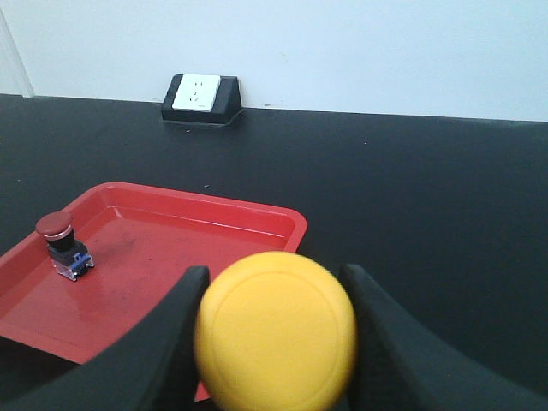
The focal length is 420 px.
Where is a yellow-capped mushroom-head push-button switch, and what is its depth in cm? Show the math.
Location: (276, 340)
Opposite edges: (195, 331), (355, 331)
Span in the image = 355 - 195 = 160 px
Physical span ~ 3.4 cm
Distance from the camera = focal length * physical span / span in the image = 420 * 3.4 / 160 = 8.9 cm
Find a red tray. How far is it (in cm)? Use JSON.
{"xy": [143, 233], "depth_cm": 56.9}
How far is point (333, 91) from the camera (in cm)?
83.9
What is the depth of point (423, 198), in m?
0.59
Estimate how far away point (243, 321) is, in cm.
9.1
